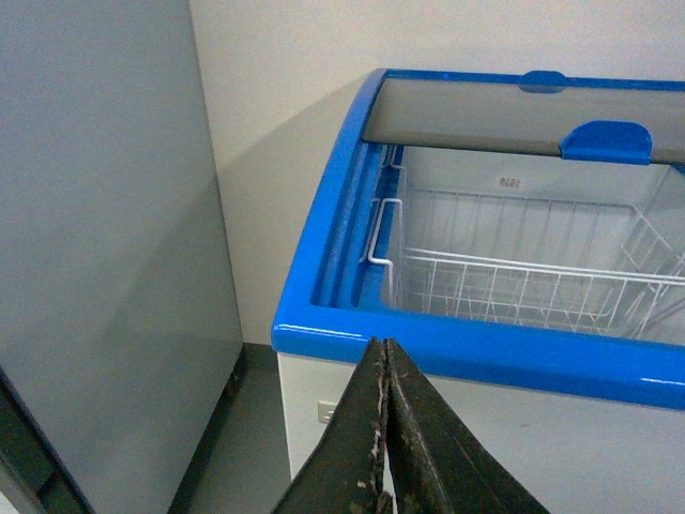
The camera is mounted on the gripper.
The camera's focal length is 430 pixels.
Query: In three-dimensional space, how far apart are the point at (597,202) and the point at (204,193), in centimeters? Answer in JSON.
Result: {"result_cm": 73}
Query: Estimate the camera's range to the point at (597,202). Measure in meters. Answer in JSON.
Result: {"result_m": 0.74}
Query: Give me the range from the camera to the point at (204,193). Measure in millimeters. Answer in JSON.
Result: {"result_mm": 841}
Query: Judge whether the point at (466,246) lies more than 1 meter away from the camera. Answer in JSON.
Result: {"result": false}
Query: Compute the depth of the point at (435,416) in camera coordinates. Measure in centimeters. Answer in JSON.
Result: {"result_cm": 7}
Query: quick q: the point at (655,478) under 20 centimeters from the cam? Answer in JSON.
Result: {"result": false}
